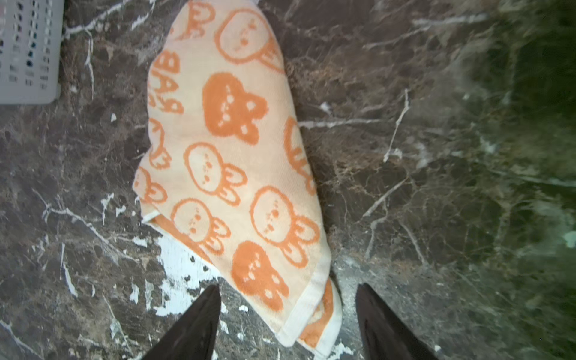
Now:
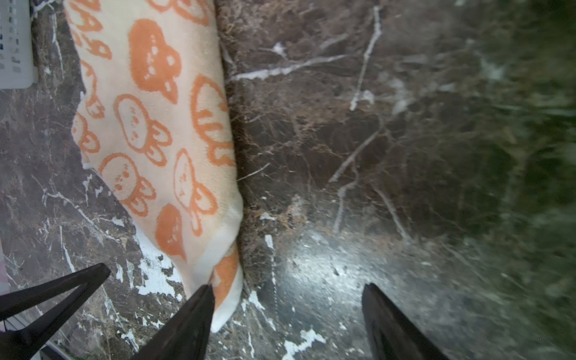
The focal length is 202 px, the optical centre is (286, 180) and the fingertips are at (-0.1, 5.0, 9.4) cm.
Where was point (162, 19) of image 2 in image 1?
[239, 70]
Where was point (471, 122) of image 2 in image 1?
[473, 179]
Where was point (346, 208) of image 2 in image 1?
[376, 238]
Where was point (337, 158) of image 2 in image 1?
[371, 197]
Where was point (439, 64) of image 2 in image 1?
[452, 136]
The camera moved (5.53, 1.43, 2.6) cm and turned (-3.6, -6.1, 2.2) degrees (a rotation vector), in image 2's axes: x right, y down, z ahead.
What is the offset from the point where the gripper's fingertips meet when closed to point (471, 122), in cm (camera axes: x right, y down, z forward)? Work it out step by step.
In image 1: (473, 179)
Lens distortion: small
Corrected for the turn = (473, 179) rotated by (3.6, 6.1, -2.2) degrees = (518, 157)
Shift in x = 518 - 471 = 47 px
Pixels from centre = 518 - 286 = 232 px
Depth = (focal length * move right - pixels from centre * move ahead) / shift = (202 * 5.53 - 232 * 2.6) / 47 = (1117.06 - 603.2) / 47 = 513.86 / 47 = 10.9 cm
Right of the camera: about 10.0 cm
Down from the camera: about -3.0 cm
Offset = (right, down, depth) - fingertips = (10.0, -3.0, 10.9) - (-0.1, 5.0, 9.4) = (10.1, -8.0, 1.5) cm
If I closed now, would that point be between the fingertips? no
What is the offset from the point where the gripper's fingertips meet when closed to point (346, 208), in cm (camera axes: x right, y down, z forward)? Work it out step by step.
In image 1: (376, 238)
Lens distortion: small
Corrected for the turn = (376, 238) rotated by (3.6, 6.1, -2.2) degrees = (404, 223)
Shift in x = 404 - 346 = 58 px
Pixels from centre = 404 - 286 = 118 px
Depth = (focal length * move right - pixels from centre * move ahead) / shift = (202 * 5.53 - 118 * 2.6) / 58 = (1117.06 - 306.8) / 58 = 810.26 / 58 = 14.0 cm
Right of the camera: about 4.1 cm
Down from the camera: about 1.8 cm
Offset = (right, down, depth) - fingertips = (4.1, 1.8, 14.0) - (-0.1, 5.0, 9.4) = (4.2, -3.2, 4.6) cm
If I closed now, would that point be between the fingertips? no
